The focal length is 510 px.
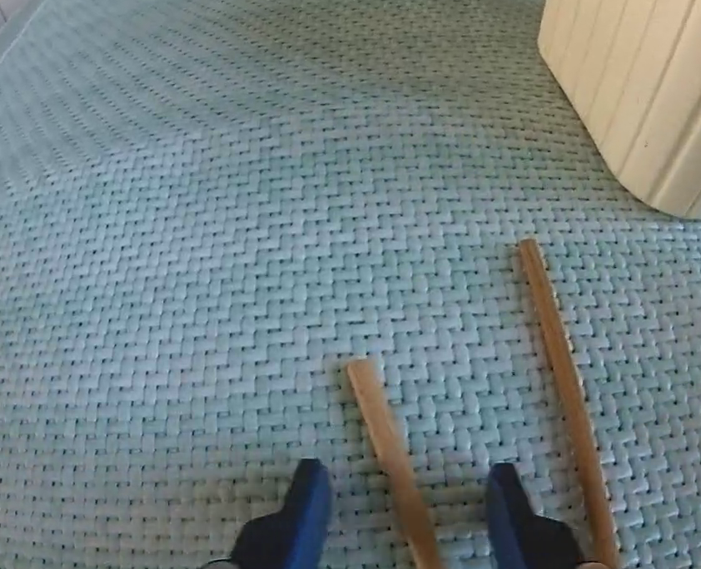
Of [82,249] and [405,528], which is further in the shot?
[82,249]

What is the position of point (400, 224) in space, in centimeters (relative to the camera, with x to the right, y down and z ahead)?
(1.6, -1.9, 16.1)

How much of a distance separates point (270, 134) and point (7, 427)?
138 mm

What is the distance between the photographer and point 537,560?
0.228ft

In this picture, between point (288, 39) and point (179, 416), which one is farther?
point (288, 39)

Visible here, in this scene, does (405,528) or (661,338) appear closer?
(405,528)

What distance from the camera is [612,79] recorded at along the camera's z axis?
0.506ft

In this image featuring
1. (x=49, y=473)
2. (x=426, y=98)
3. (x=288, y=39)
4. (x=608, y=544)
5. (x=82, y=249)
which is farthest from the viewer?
(x=288, y=39)

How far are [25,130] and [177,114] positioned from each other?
0.094m

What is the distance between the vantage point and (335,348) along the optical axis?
140 millimetres

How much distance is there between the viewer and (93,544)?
0.377 feet

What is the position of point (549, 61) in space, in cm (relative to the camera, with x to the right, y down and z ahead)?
(8.3, -10.0, 19.8)

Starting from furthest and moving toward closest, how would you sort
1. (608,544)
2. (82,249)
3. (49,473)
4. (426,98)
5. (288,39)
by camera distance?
(288,39)
(426,98)
(82,249)
(49,473)
(608,544)

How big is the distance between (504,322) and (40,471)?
0.475ft

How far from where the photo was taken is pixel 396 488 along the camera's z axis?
0.118 metres

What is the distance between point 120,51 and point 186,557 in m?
0.250

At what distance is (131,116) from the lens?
8.11 inches

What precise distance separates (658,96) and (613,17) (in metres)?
0.035

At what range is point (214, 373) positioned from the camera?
139 mm

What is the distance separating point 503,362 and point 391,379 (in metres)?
0.031

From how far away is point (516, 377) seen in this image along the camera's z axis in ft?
0.429

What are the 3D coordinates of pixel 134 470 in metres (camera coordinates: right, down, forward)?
(-0.060, 0.049, 0.125)

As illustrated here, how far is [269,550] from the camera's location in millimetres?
79
